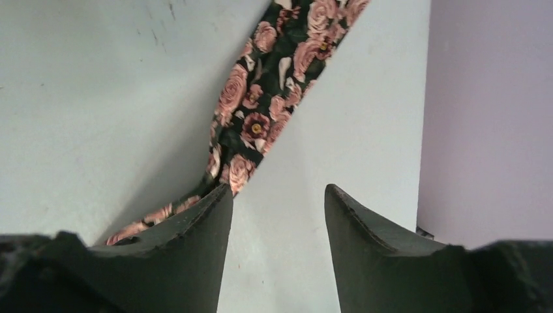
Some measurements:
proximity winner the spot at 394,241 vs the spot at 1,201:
The spot at 394,241
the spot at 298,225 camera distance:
30 cm
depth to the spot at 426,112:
40 cm
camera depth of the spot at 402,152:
38 cm
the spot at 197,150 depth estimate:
20 cm
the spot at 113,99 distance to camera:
16 cm
